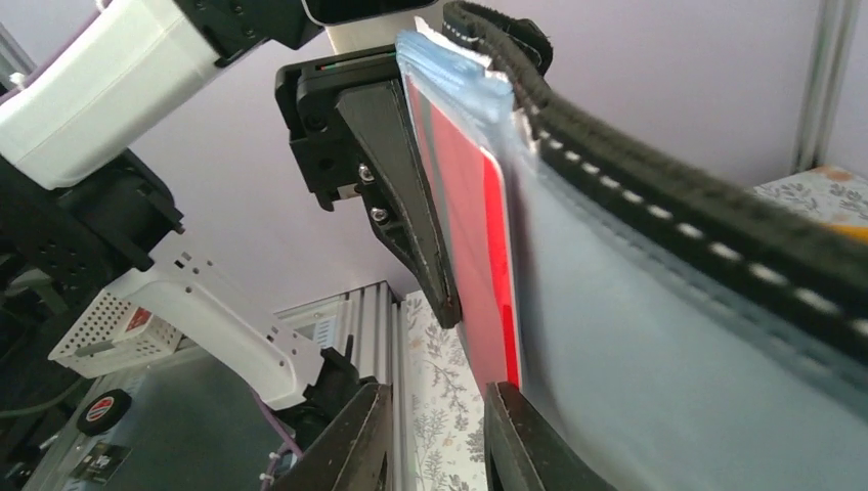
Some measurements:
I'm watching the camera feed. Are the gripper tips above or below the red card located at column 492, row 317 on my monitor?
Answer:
below
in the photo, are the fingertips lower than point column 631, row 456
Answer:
no
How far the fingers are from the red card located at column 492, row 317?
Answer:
2.2cm
